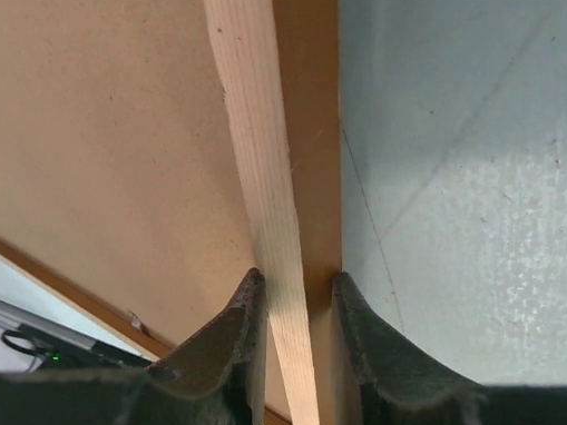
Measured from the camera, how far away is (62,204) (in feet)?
0.897

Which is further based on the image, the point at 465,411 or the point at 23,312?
the point at 23,312

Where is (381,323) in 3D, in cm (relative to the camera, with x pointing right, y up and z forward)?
(2.0, -2.3, 9.8)

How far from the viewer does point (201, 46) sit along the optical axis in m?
0.143

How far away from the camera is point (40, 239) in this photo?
33.3cm

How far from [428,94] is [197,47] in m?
0.069

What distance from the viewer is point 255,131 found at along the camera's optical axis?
0.105 m

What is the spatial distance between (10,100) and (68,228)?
9.0cm

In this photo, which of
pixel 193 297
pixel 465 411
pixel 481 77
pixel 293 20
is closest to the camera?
pixel 465 411

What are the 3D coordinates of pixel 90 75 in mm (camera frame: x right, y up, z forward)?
(-71, 51, 182)

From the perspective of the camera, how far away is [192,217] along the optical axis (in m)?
0.207

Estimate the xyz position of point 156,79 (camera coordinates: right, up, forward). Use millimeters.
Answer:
(-42, 45, 164)

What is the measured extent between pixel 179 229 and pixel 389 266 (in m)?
0.096

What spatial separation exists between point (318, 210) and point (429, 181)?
1.73 inches

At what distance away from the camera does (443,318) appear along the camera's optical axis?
0.612ft

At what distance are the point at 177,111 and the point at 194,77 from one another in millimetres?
19

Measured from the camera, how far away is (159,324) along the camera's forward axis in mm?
307

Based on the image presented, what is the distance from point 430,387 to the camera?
0.067 metres

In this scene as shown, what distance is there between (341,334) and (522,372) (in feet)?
0.428

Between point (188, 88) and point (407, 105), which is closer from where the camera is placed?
point (407, 105)

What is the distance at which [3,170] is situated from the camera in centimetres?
28.6

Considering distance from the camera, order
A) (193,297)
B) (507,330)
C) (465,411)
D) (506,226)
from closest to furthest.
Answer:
1. (465,411)
2. (506,226)
3. (507,330)
4. (193,297)
